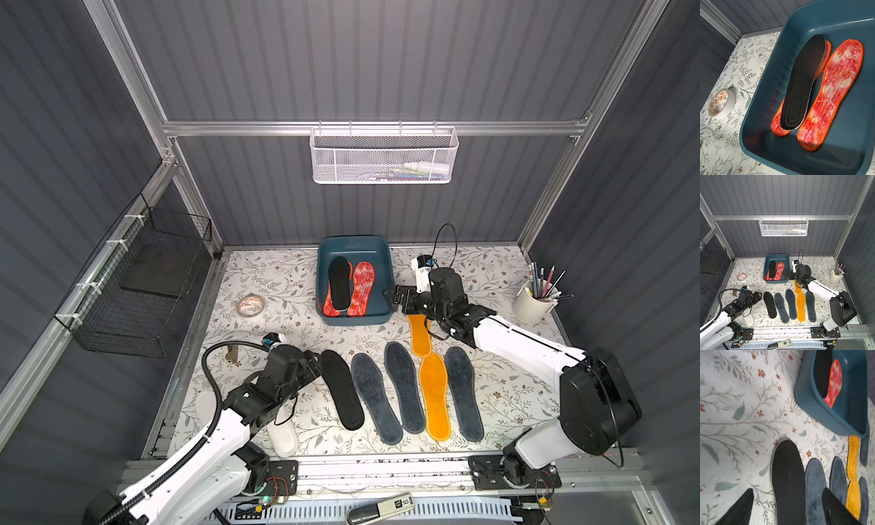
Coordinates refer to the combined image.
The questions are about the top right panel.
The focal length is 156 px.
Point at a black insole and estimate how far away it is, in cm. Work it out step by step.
Location: (803, 81)
Opposite edges: (785, 129), (819, 34)
Size in the image = √((819 - 785)² + (129 - 34)²) = 101 px
Real size ≈ 23.1 cm
Depth = focal length · real size / size in the image = 156 · 23.1 / 101 = 35.7 cm
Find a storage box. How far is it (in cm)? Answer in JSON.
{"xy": [834, 15], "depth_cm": 37.3}
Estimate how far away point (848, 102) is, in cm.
30.1
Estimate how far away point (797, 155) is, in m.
0.304
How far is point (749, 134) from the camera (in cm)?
31.3
